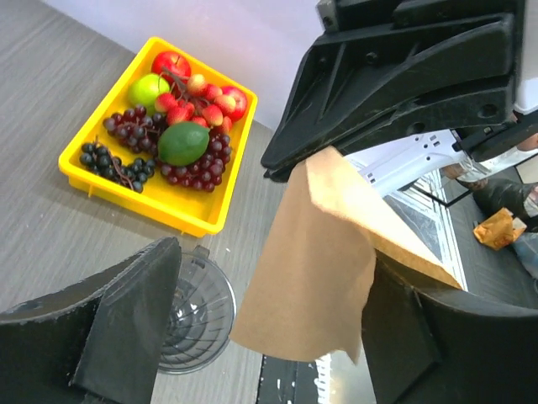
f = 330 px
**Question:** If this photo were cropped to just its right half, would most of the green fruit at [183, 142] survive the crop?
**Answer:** No

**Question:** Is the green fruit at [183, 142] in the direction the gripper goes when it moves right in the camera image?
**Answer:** No

